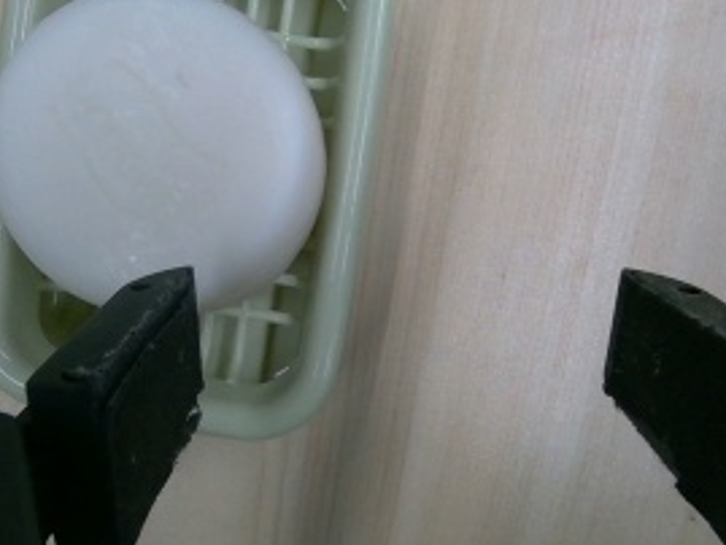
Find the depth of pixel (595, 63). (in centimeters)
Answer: 16.0
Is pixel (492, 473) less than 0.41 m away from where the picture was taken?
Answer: yes
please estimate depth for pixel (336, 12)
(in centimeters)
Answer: 15.1
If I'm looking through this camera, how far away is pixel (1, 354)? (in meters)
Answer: 0.132
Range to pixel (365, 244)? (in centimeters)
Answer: 16.2
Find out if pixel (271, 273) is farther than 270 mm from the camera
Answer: no
